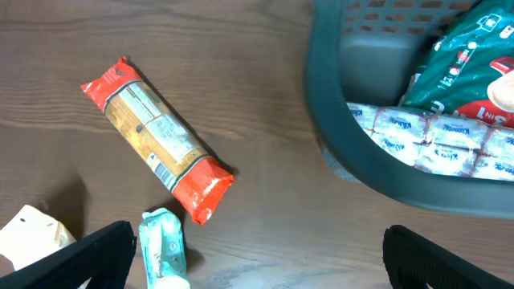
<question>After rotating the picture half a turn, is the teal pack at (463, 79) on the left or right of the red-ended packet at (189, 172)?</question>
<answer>left</answer>
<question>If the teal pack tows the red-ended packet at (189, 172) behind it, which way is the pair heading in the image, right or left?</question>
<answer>right</answer>
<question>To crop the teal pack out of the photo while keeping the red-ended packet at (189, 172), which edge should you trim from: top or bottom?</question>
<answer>top</answer>
